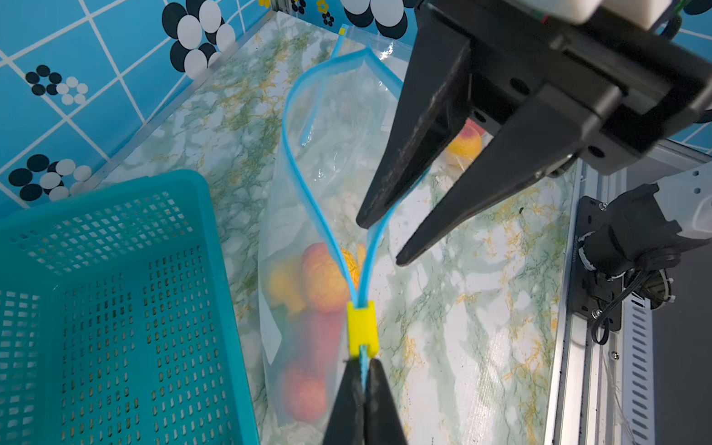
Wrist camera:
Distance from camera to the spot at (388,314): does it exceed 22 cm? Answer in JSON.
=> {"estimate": true}
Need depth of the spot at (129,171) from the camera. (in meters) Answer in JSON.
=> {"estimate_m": 0.490}
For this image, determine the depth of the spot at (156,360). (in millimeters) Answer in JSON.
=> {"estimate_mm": 388}
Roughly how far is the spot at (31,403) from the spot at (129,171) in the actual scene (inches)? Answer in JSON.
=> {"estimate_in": 11.7}
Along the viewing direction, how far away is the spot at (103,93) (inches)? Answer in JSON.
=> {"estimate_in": 18.5}
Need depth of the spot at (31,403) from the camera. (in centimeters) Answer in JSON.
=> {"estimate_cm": 35.6}
